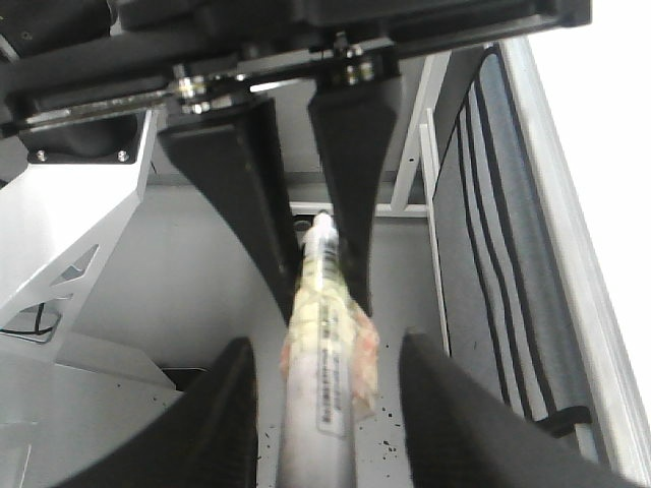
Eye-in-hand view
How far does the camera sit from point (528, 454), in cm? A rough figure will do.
7 centimetres
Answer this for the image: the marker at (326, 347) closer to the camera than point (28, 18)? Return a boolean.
true
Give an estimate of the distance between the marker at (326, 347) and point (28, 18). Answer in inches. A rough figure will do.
13 inches
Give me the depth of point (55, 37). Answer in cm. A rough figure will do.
35 centimetres
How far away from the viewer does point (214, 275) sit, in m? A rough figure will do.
1.21 metres
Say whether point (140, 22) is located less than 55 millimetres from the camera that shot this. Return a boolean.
false
